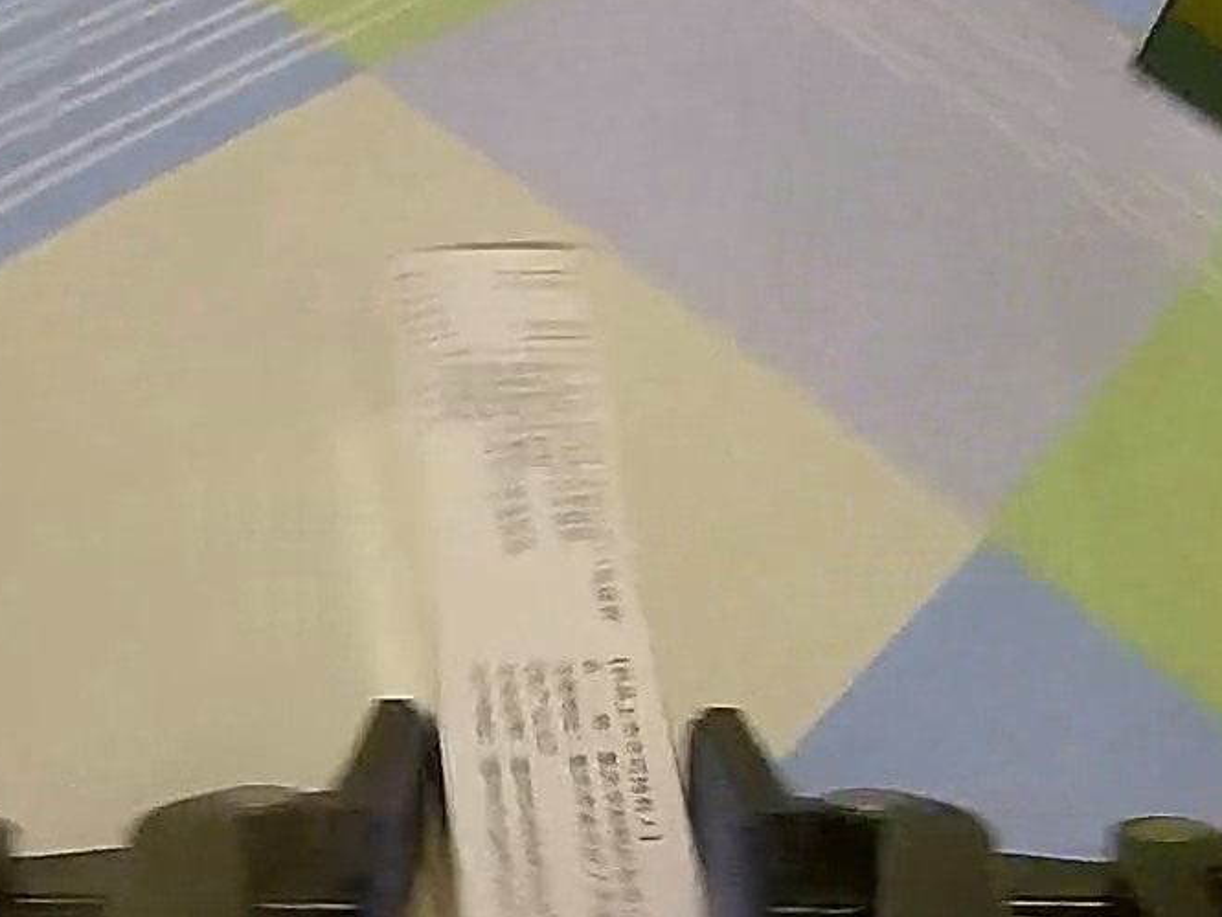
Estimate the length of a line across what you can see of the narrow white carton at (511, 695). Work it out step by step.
True span: about 2.1 cm
Opposite edges: (435, 711), (654, 668)
Span in the image = sqrt((654 - 435)^2 + (711 - 668)^2) = 223 px
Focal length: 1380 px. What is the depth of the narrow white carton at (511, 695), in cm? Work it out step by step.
Distance = focal length * true span / span in the image = 1380 * 2.1 / 223 = 13.0 cm
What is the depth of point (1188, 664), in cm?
21.1
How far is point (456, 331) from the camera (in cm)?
15.4
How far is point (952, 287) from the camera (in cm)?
25.3
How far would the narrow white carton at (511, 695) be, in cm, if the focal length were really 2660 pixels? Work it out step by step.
Distance = focal length * true span / span in the image = 2660 * 2.1 / 223 = 25.0 cm
